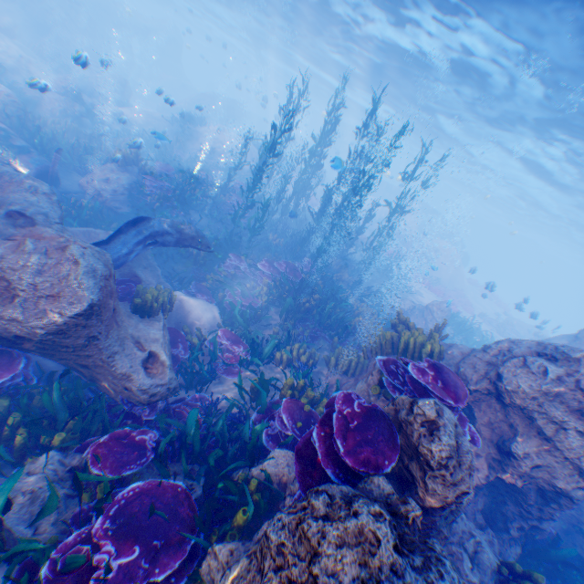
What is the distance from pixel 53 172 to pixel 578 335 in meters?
21.4

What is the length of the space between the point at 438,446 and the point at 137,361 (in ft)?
15.7

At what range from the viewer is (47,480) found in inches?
142

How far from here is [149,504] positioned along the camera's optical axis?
3248 mm

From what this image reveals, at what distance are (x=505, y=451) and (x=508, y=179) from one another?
36808mm

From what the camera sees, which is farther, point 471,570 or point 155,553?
point 471,570

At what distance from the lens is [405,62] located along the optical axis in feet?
63.7

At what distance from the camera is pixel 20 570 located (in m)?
2.85

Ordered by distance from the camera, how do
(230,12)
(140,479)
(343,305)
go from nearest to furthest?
(140,479) < (343,305) < (230,12)

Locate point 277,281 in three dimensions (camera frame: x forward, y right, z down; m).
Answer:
(10.70, -0.52, -0.38)

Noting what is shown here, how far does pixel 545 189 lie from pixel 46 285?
38.7m

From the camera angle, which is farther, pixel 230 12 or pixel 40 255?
pixel 230 12

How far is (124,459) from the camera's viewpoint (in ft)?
12.7

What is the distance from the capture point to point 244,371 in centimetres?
752

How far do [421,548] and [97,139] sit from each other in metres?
20.3

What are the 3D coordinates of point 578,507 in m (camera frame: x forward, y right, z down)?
(7.38, 7.23, 5.45)

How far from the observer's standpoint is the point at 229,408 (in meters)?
5.54

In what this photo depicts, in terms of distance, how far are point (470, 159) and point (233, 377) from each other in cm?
3792

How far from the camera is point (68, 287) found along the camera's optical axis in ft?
14.7

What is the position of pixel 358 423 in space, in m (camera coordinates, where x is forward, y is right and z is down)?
(3.47, 0.79, 1.57)

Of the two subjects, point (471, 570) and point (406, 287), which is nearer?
point (471, 570)

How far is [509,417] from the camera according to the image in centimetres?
562

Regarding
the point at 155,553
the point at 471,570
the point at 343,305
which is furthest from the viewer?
the point at 343,305
